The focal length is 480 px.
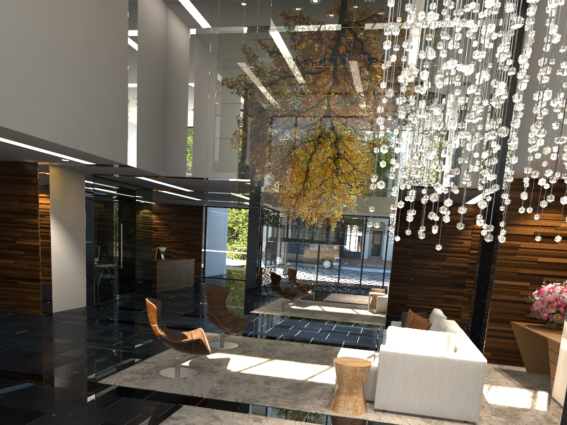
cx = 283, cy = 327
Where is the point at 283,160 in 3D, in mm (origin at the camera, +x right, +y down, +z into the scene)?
(-5, -2819, 8085)

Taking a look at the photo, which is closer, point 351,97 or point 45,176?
point 351,97

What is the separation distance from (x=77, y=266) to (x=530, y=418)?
8813 mm

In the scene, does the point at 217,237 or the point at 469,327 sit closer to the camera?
the point at 469,327

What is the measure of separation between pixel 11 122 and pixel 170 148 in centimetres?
399

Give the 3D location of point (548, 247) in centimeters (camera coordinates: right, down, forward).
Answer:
(388, -116, 699)

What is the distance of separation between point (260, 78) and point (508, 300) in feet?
17.6

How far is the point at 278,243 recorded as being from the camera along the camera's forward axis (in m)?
9.26

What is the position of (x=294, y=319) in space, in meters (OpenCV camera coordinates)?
(0.21, -0.16, 9.44)

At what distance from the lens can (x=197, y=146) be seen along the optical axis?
931 centimetres

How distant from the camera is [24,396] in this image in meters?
4.78

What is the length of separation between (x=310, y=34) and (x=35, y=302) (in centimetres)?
683

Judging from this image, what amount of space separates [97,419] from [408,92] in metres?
6.61

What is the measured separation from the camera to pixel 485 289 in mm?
7727

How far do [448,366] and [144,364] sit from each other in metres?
3.73

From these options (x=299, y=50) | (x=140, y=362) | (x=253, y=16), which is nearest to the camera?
(x=140, y=362)

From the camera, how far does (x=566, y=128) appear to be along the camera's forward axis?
4.67 metres

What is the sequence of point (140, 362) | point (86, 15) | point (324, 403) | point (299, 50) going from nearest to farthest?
point (324, 403) → point (140, 362) → point (86, 15) → point (299, 50)

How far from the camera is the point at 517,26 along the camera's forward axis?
2127 millimetres

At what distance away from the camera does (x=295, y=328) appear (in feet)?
30.7

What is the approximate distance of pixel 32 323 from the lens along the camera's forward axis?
27.2ft

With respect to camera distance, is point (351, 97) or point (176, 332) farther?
point (351, 97)

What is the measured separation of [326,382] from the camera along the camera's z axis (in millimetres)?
5902
